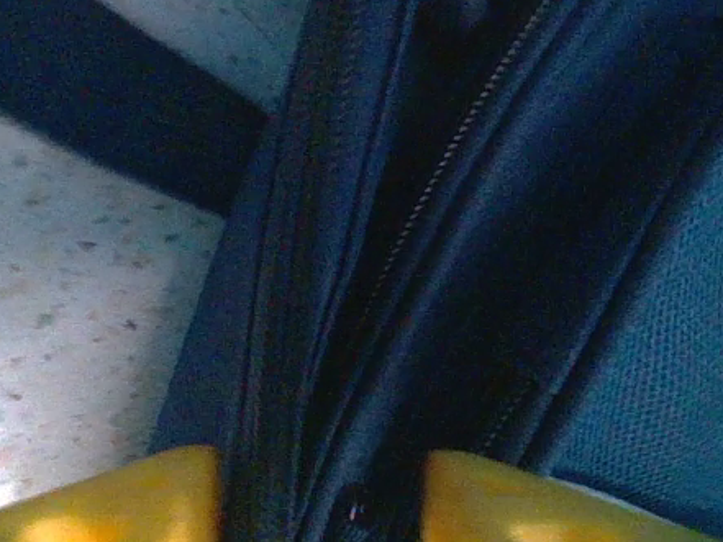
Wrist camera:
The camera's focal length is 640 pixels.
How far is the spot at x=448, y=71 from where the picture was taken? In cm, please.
11.3

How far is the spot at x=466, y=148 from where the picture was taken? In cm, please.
11.0

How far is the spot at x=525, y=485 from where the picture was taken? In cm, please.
8.0

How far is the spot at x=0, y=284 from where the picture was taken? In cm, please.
10.5

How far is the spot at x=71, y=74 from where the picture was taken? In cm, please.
10.3

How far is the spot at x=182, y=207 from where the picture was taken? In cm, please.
12.5

